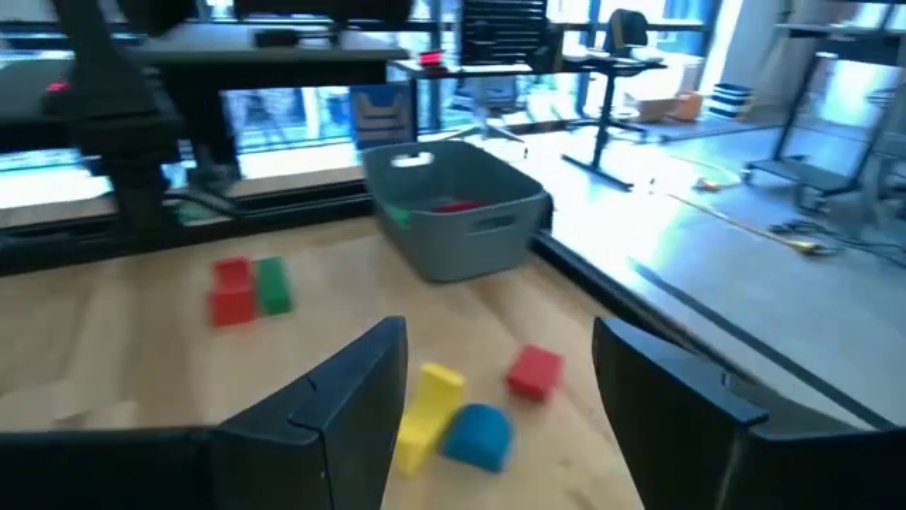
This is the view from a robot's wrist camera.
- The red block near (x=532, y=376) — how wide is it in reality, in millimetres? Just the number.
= 31
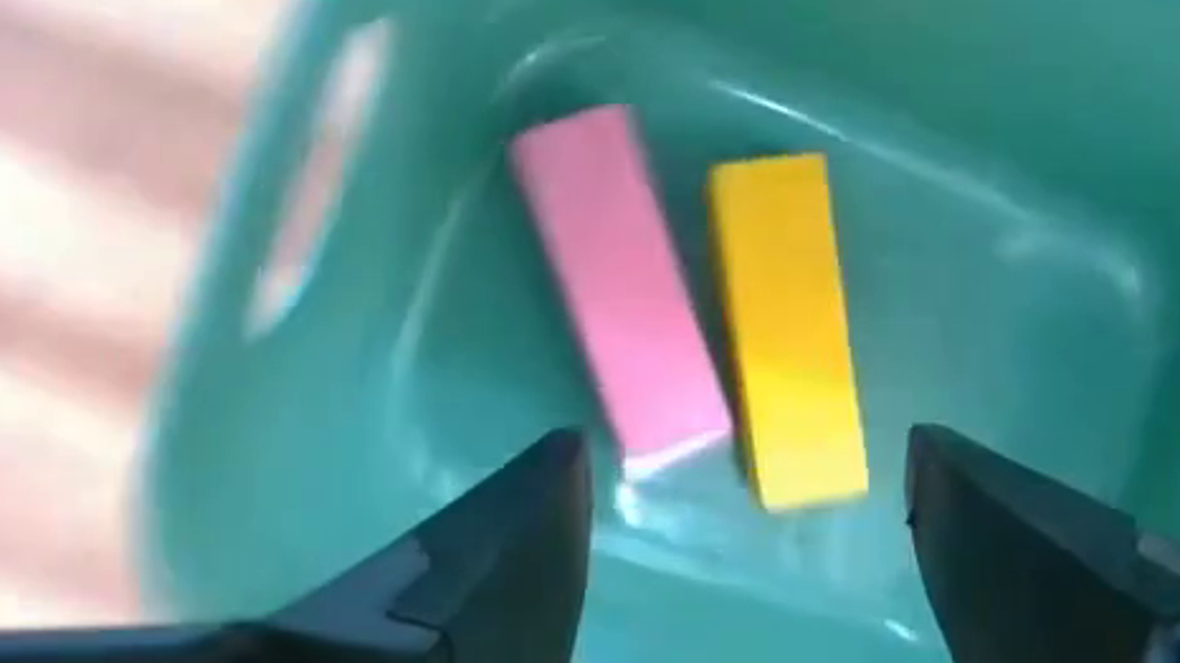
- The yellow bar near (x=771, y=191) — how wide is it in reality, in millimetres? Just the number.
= 25
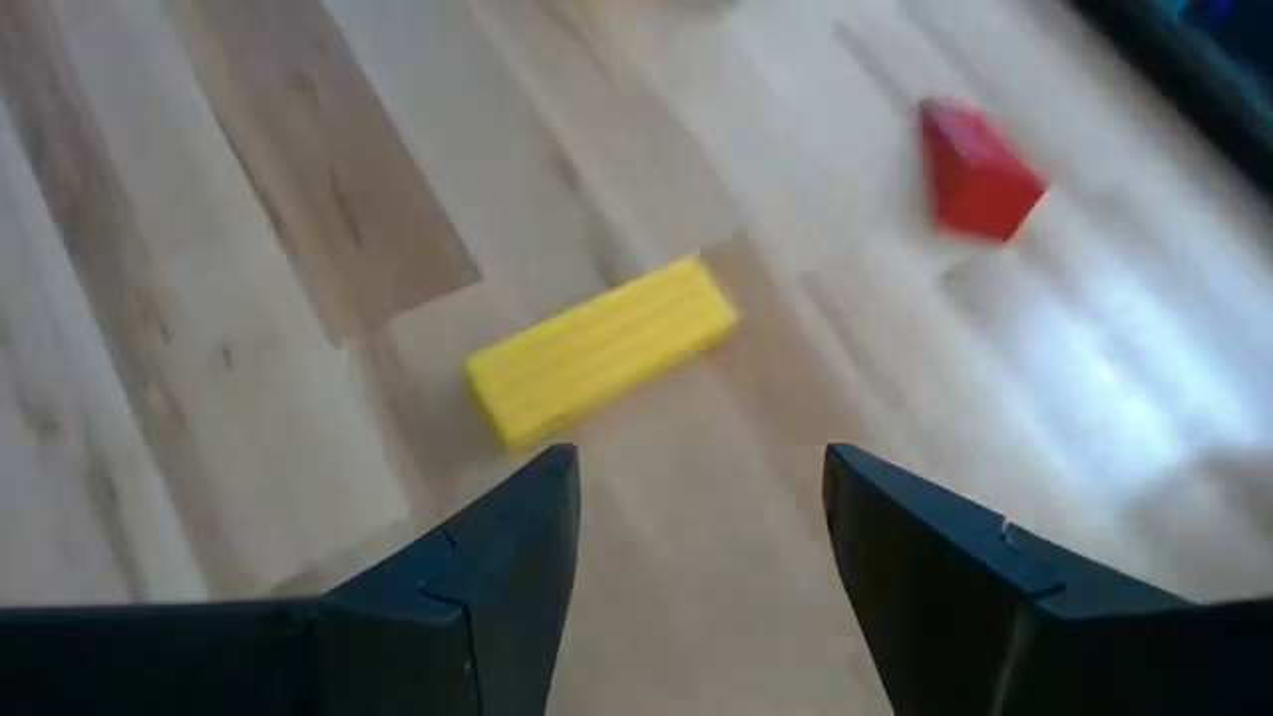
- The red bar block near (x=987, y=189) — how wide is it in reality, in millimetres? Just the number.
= 36
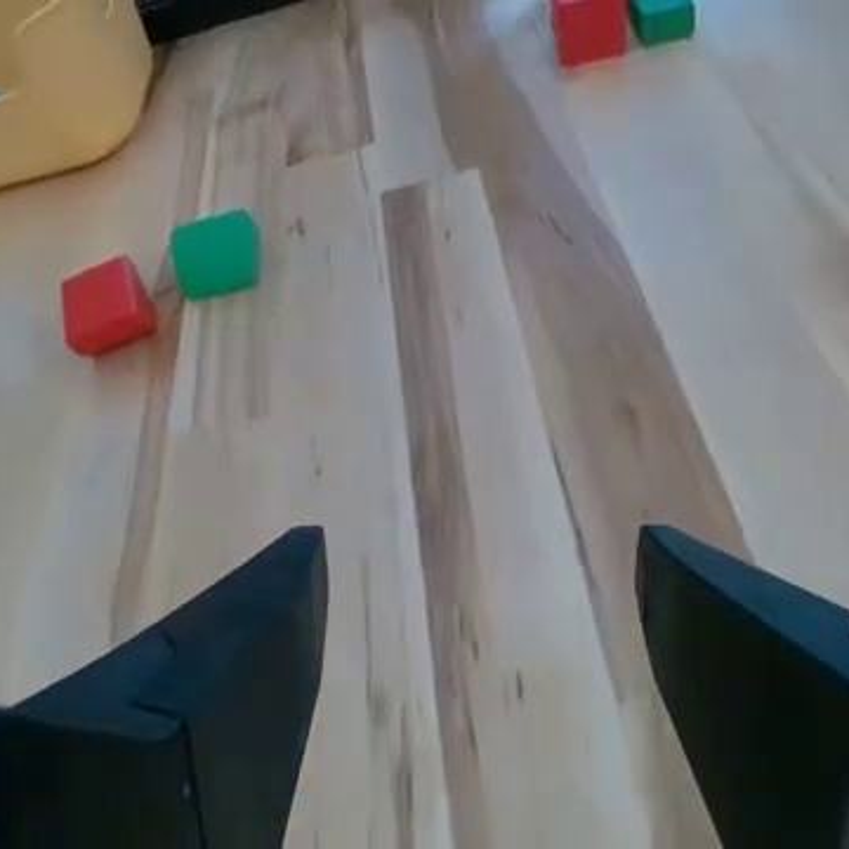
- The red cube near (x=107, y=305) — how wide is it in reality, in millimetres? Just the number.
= 33
